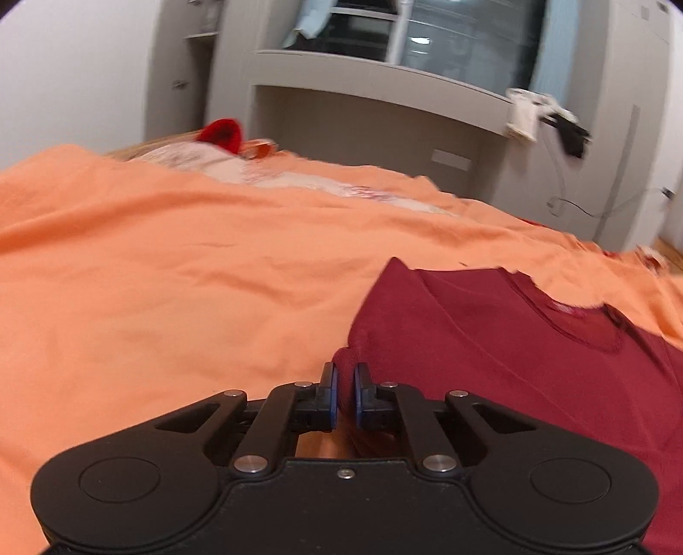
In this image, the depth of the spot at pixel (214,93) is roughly one hundred forty-eight centimetres.
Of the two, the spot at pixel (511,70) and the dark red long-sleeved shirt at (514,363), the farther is the spot at pixel (511,70).
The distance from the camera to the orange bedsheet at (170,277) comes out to twenty-four centimetres.
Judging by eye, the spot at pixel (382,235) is thirty-six centimetres from the camera.
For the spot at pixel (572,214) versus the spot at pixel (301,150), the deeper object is the spot at pixel (301,150).
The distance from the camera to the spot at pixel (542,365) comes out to twenty-one centimetres.
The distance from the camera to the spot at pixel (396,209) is forty-two centimetres.
